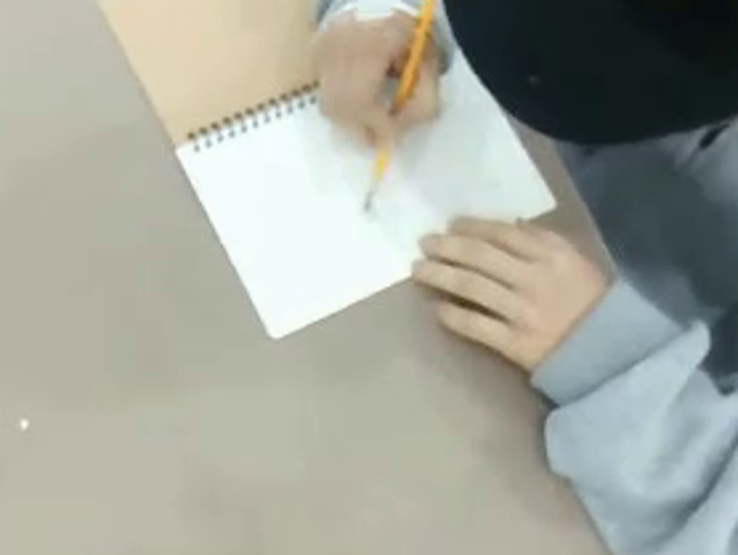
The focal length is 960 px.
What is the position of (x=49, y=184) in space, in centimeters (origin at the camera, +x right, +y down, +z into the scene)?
(-20.2, -6.2, 59.2)

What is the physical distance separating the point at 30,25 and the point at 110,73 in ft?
0.237

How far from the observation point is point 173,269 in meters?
0.583

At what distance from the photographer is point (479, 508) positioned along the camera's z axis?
21.98 inches

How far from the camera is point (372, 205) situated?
613 mm

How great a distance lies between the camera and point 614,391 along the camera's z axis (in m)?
0.530

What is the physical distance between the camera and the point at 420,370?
582 millimetres

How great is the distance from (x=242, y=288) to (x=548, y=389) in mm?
192

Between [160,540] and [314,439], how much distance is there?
107mm

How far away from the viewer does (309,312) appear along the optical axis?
58.4cm

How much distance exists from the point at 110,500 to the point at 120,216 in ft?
0.582

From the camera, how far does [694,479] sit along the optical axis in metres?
0.529

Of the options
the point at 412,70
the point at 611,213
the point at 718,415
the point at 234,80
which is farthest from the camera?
the point at 611,213

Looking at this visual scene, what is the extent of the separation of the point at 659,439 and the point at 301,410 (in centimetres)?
21.0

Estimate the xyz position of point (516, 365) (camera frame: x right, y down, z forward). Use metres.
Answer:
(0.091, 0.053, 0.591)

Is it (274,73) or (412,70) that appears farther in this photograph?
(274,73)

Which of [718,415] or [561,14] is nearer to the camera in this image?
[561,14]

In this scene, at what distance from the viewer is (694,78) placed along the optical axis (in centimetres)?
37.4

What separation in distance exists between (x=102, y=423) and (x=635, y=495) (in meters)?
0.313

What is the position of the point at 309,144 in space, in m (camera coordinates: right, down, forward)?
(-0.038, -0.086, 0.622)

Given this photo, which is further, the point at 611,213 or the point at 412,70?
the point at 611,213

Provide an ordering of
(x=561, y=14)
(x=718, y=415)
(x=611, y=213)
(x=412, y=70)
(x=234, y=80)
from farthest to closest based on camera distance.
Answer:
(x=611, y=213), (x=234, y=80), (x=412, y=70), (x=718, y=415), (x=561, y=14)

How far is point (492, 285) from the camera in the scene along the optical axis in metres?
0.565
